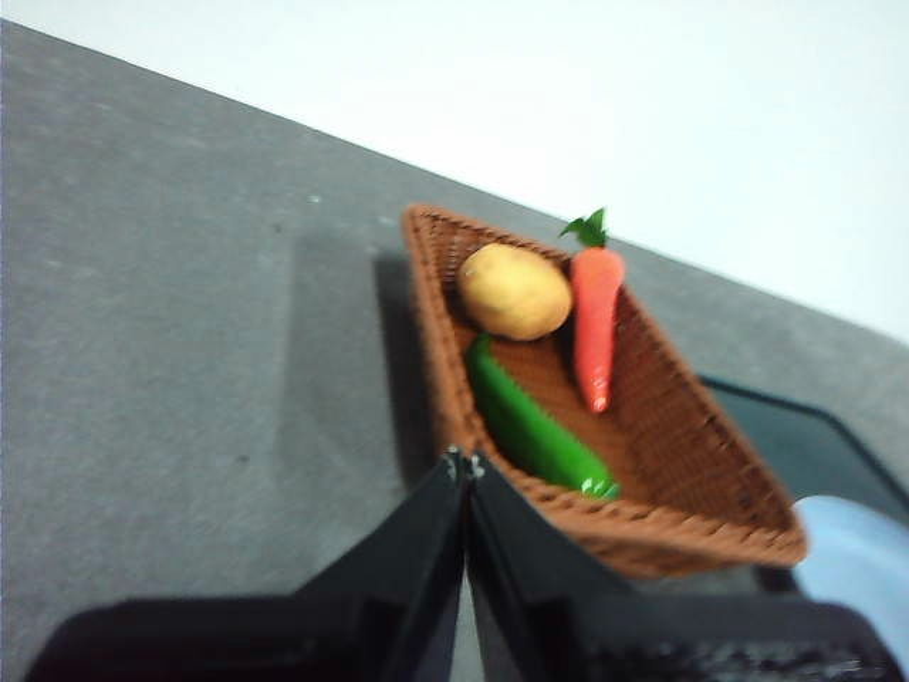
Suppose a fan blew on the carrot near x=598, y=269 from the side that faces away from the centre of the picture. Which way would it get pushed, left or right?
left

With pixel x increasing to the right, is the image centre's x minus the woven wicker basket near x=702, y=505's x-coordinate positive or negative?
negative

Suppose the image is a map with north at the top. Is the glossy dark-green pepper near x=531, y=439 north of the carrot near x=598, y=269?
no

